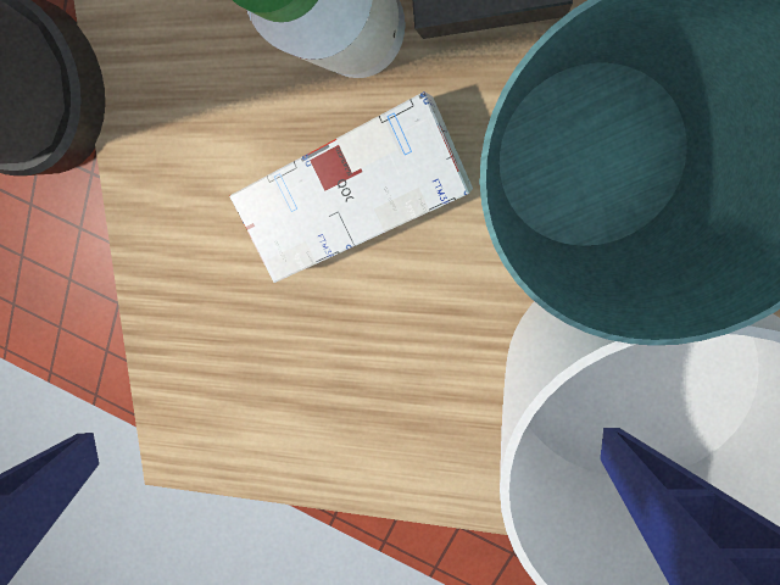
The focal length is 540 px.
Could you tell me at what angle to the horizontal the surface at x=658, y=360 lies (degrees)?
~0 deg.
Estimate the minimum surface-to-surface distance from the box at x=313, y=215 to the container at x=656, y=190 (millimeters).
~12 mm.
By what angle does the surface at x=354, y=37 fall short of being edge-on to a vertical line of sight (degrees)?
~1 deg.
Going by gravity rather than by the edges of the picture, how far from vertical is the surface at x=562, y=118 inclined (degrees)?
~90 deg.
